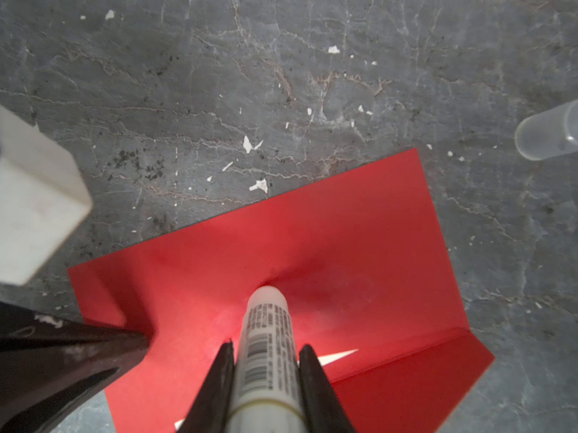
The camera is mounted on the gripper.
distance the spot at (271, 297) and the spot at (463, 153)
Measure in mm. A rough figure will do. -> Approx. 144 mm
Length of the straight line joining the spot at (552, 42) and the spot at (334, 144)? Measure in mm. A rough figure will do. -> Approx. 149 mm
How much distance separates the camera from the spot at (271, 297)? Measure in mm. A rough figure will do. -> Approx. 126 mm
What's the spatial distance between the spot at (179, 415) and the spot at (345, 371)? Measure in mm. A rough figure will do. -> Approx. 102 mm
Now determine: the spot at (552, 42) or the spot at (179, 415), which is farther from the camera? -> The spot at (552, 42)
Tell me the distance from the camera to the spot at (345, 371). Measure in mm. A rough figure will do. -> Approx. 149 mm
